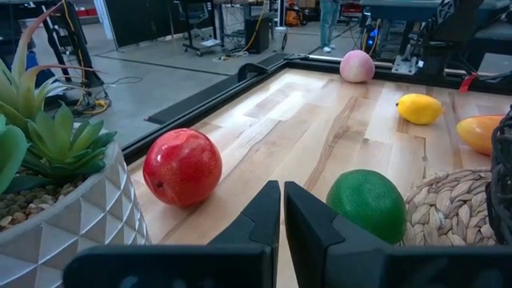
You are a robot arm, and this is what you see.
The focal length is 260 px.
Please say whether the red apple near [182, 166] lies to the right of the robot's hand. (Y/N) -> N.
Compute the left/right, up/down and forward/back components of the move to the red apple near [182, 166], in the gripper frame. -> Left 8.3 cm, down 4.7 cm, forward 13.2 cm.
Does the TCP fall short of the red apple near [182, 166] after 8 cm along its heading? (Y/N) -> Y.
